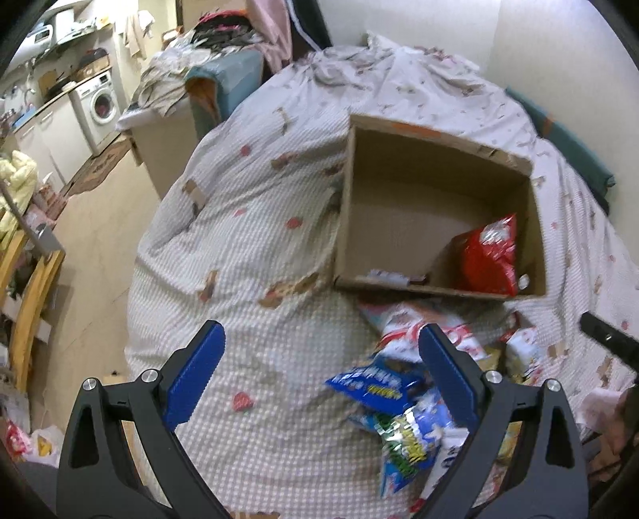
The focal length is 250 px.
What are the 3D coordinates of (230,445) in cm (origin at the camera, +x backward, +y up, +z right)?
(-18.0, -18.9, -9.1)

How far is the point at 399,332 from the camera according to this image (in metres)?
0.204

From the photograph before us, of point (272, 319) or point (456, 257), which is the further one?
point (456, 257)

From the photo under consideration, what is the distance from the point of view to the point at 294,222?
1.165 ft

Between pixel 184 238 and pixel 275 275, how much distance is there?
16.5cm

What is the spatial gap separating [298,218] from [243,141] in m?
0.192

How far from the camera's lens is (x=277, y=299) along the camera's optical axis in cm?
28.6

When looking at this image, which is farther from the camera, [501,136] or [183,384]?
[501,136]

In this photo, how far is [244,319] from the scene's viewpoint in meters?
0.259

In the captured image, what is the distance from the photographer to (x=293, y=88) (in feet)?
1.917

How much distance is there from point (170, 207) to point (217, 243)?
11.3cm

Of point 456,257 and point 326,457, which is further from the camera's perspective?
point 456,257

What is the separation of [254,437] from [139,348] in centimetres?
17.9

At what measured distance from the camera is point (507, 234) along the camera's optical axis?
233 mm

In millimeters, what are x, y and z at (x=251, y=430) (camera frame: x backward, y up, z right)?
(-195, -175, -70)

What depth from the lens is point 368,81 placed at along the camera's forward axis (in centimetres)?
82.1

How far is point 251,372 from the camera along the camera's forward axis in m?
0.230

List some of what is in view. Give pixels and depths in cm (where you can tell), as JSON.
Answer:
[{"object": "washing machine", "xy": [100, 105]}, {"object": "blue packet", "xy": [370, 389], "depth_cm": 18.3}, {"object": "red bag", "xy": [490, 258], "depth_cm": 24.3}, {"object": "blue-and-green foil bag", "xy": [403, 443], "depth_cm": 15.7}, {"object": "cardboard box", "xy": [347, 191], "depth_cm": 24.2}]
